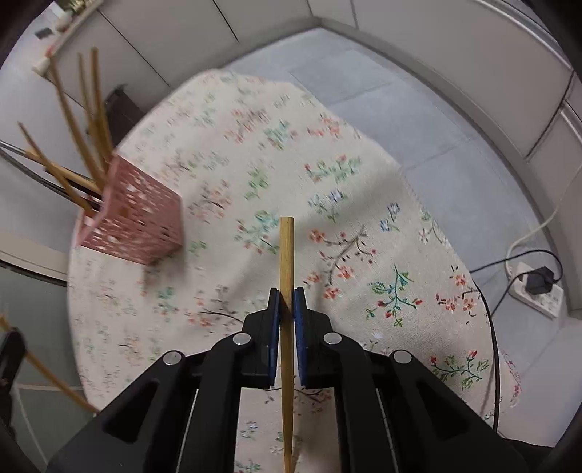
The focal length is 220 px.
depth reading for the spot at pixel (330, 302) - 0.156 m
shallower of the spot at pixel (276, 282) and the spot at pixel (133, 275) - The spot at pixel (276, 282)
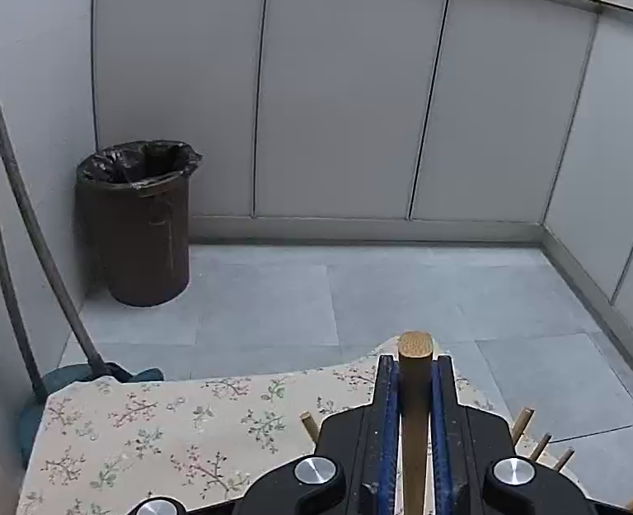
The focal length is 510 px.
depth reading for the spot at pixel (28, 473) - 0.446 m
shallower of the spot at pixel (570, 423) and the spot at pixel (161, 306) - The spot at pixel (570, 423)
